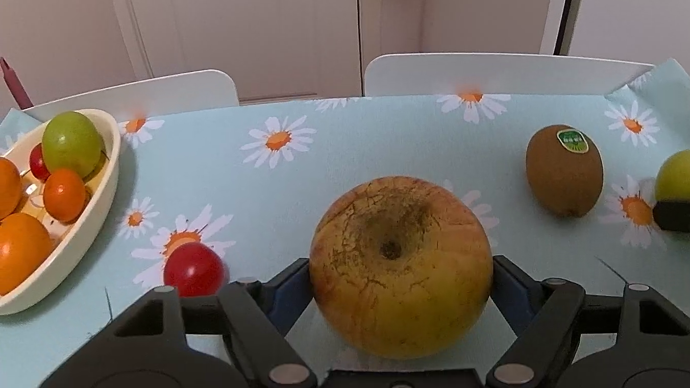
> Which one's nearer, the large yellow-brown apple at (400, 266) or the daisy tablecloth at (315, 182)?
the large yellow-brown apple
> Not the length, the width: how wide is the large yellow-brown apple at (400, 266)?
6.3 centimeters
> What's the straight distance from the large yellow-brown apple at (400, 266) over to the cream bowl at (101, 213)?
19.4 centimeters
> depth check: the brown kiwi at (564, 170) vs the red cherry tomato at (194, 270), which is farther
the brown kiwi
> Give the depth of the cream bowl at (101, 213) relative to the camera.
17.9 centimeters
